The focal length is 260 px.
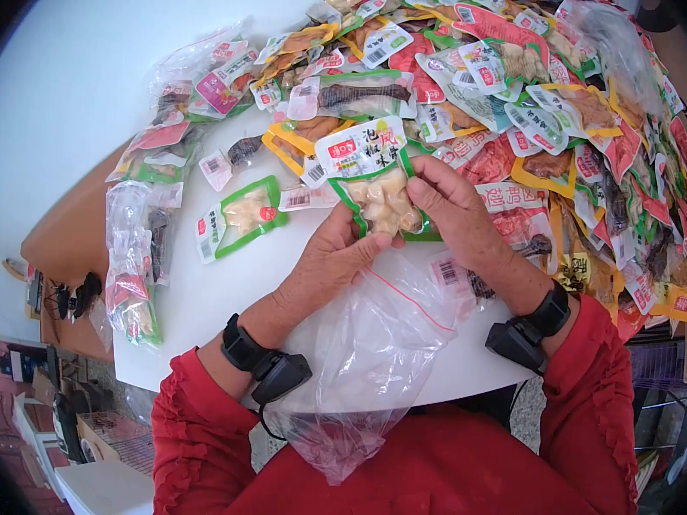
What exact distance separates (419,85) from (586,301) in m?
0.333

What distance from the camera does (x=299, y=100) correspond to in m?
0.302

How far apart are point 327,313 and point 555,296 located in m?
0.236

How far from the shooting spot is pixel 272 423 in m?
0.259

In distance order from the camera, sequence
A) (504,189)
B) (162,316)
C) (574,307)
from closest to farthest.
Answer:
(574,307), (504,189), (162,316)

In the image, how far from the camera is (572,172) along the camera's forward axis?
213 mm

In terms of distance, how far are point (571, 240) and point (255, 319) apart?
14.58 inches

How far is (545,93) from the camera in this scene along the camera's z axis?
190 mm

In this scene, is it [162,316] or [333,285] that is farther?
[162,316]

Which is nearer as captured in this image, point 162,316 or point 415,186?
point 415,186

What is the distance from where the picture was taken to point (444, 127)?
274 millimetres

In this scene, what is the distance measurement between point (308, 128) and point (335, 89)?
6.5 cm

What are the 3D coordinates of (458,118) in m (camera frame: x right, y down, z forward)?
(0.138, -0.169, 0.265)

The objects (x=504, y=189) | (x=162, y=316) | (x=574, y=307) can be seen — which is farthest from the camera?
(x=162, y=316)

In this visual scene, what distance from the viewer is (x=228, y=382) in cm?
23.3

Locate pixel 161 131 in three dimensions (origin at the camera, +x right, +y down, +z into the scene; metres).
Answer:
(-0.323, -0.220, 0.343)

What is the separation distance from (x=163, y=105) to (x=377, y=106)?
15.17 inches

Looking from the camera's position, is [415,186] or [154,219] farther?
[154,219]

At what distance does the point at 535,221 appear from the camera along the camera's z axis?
0.825 ft

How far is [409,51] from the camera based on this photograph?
0.293 metres

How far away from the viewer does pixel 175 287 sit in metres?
0.326

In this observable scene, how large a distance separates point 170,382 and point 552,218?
1.561ft

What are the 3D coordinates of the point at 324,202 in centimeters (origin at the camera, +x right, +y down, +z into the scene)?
(-2.2, -6.4, 30.1)
